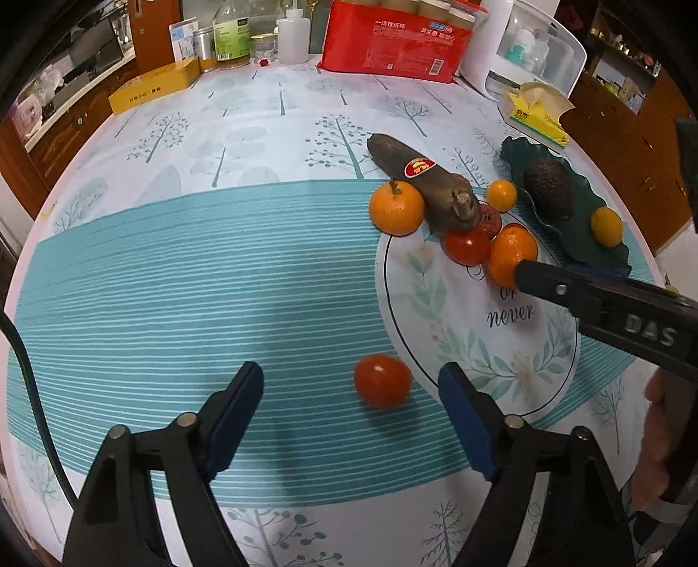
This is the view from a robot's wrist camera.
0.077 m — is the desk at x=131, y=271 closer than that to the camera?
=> No.
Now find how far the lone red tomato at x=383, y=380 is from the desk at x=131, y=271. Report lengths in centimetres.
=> Close to 19.3 cm.
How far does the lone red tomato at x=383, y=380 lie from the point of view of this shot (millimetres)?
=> That's 125 mm.
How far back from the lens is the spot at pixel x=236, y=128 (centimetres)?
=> It's about 24.0 cm away.
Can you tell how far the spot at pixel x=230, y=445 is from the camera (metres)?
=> I'd estimate 0.072 m.
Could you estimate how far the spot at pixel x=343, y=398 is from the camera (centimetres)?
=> That's 13.9 cm.
